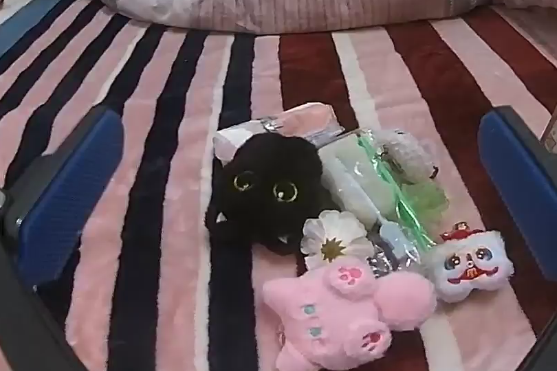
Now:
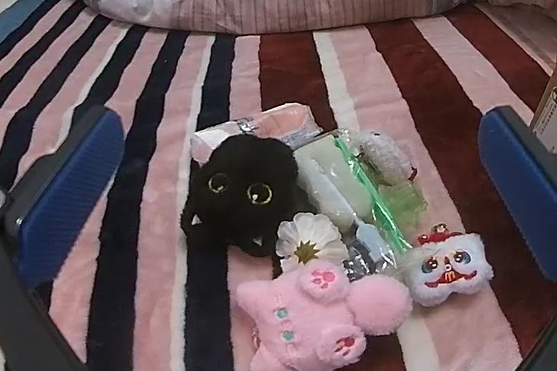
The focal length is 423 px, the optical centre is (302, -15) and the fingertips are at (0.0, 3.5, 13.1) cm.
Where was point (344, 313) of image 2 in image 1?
[371, 309]
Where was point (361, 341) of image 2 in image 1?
[386, 336]
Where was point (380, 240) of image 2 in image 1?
[403, 238]
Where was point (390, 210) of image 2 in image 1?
[414, 208]
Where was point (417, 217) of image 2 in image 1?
[439, 215]
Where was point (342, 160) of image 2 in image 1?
[366, 158]
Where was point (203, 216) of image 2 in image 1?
[228, 213]
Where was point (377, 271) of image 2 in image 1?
[401, 268]
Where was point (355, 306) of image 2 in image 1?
[381, 301]
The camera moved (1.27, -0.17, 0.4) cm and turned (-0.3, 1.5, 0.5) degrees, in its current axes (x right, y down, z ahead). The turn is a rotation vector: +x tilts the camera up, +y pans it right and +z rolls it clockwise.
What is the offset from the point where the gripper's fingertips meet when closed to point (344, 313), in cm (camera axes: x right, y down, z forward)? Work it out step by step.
Same point in image 1: (371, 309)
Lens distortion: too large to triangulate
Depth: about 19.4 cm
Right of the camera: about 2.5 cm
Down from the camera: about 19.5 cm
From the fingertips = (right, down, depth) - fingertips = (2.5, 19.5, 19.4) - (0.0, 3.5, 13.1) = (2.5, 16.0, 6.3) cm
Would the fingertips close on that exact spot? no
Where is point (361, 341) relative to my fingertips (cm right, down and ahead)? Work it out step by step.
Same point in image 1: (386, 336)
Lens distortion: too large to triangulate
Depth: about 18.0 cm
Right of the camera: about 3.4 cm
Down from the camera: about 20.8 cm
From the fingertips = (right, down, depth) - fingertips = (3.4, 20.8, 18.0) - (0.0, 3.5, 13.1) = (3.4, 17.3, 4.9) cm
Would the fingertips close on that exact spot? no
